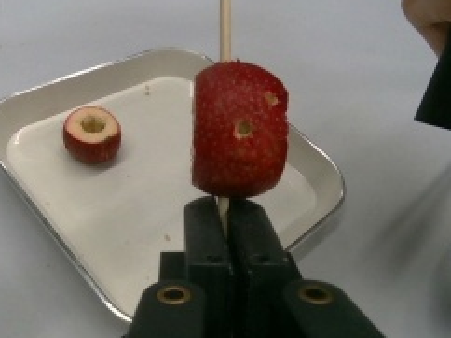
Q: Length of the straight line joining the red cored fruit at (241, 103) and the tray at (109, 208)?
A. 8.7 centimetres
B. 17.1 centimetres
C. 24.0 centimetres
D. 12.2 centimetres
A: D
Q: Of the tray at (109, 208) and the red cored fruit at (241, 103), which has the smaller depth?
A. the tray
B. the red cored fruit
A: B
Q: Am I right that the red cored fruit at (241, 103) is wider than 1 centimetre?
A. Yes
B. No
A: A
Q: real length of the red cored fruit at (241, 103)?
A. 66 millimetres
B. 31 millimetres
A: B
